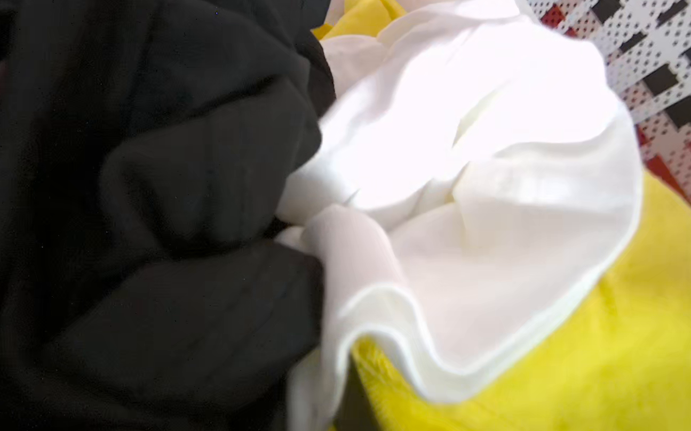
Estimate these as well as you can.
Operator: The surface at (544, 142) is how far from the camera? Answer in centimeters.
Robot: Close to 10 cm.
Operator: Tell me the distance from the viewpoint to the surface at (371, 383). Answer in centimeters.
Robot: Depth: 8 cm.
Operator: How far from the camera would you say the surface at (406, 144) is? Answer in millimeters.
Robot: I'd say 94 mm.
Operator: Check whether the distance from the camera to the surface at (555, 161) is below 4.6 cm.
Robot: no
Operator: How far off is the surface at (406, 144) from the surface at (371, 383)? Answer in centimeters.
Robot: About 5 cm.
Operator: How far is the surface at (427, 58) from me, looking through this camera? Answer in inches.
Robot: Depth: 4 in.
